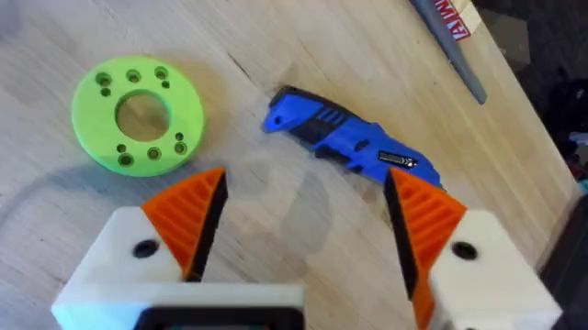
In this picture, how far from the camera is the thick bright-blue cylindrical screwdriver near (344, 142)?
=> about 29.4 cm
The white tag near (456, 14) or point (322, 247), farther from camera?
=> the white tag near (456, 14)
Say which is nearer to the lens: point (406, 117) or the blue utility knife near (396, 160).
=> the blue utility knife near (396, 160)
Which has the larger distance to the camera, point (322, 84) or point (538, 24)?
=> point (538, 24)
Could you figure out which of point (570, 43) and point (523, 230) is farther away?
=> point (570, 43)
How far does the camera sit from point (470, 85)?
=> about 44.4 cm
